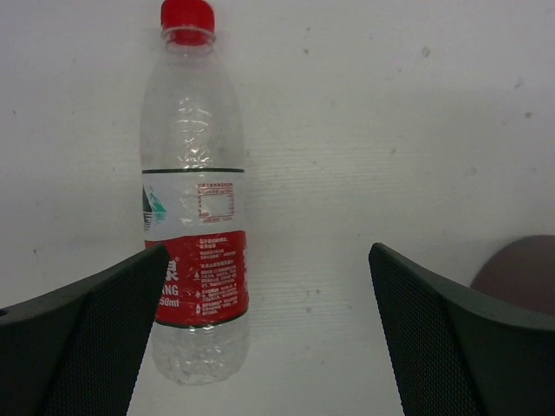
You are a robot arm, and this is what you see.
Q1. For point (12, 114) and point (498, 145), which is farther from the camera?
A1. Farther: point (498, 145)

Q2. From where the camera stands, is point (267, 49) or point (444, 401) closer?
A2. It looks like point (444, 401) is nearer.

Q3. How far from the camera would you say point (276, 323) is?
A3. Approximately 26.1 centimeters.

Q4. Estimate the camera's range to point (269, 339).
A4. Close to 26.1 centimeters.

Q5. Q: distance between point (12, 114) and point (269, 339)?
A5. Somewhere around 23.7 centimeters.

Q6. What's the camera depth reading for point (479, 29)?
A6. Roughly 27.3 centimeters from the viewpoint.

